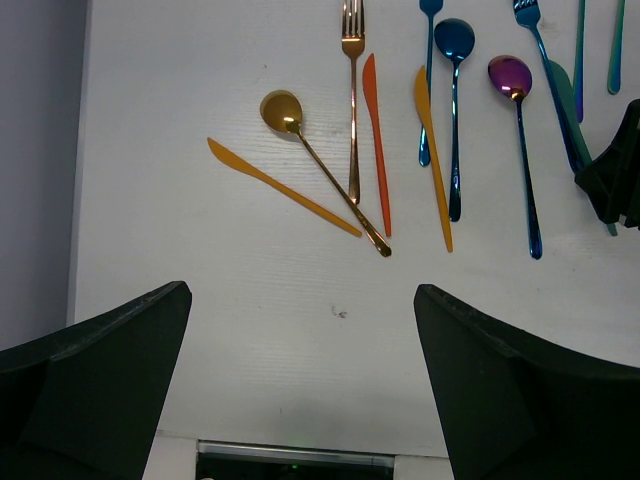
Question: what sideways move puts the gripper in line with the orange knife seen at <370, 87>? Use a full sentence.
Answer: Measured left/right from the fingertips, the orange knife seen at <370, 87> sits 6.0 cm to the right.

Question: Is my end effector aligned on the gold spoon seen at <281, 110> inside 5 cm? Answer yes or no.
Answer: No.

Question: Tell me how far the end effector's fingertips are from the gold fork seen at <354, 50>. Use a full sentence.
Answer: The Euclidean distance from the gripper fingertips to the gold fork seen at <354, 50> is 33.2 cm.

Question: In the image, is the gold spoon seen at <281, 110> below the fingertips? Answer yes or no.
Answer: No.

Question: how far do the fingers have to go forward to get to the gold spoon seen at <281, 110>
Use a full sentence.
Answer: Depth-wise, along the approach, the gold spoon seen at <281, 110> lies in front of the fingers by 27.2 cm.

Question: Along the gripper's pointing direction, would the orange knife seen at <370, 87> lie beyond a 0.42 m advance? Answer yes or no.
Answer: No.

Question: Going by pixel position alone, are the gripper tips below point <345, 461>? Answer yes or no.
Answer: No.

